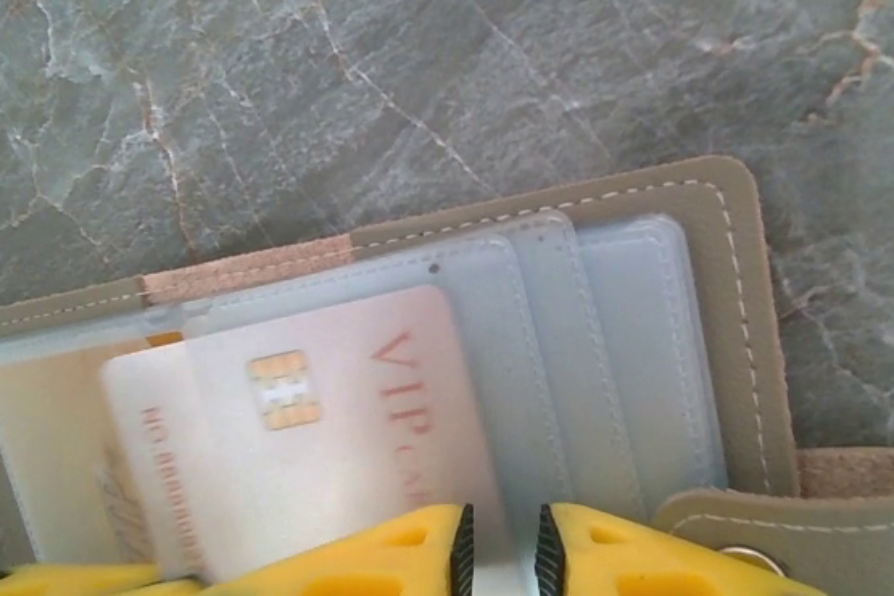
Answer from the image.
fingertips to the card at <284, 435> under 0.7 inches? No.
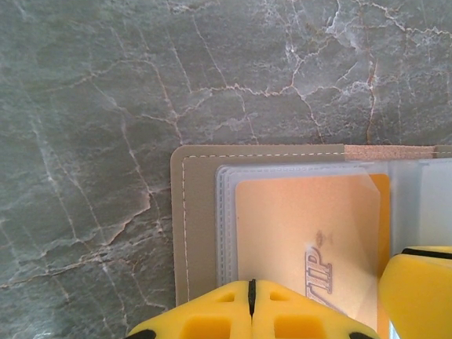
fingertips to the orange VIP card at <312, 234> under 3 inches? Yes.
